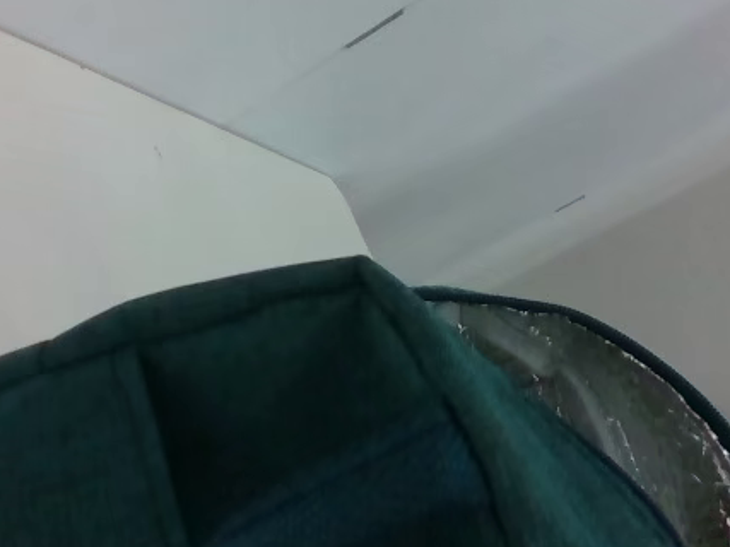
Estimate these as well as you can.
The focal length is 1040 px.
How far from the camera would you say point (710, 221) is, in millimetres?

1448 millimetres

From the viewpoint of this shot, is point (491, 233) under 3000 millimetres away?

yep

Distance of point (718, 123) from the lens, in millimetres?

1200 millimetres

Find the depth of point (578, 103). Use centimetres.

94 centimetres

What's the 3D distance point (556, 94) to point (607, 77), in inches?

2 inches

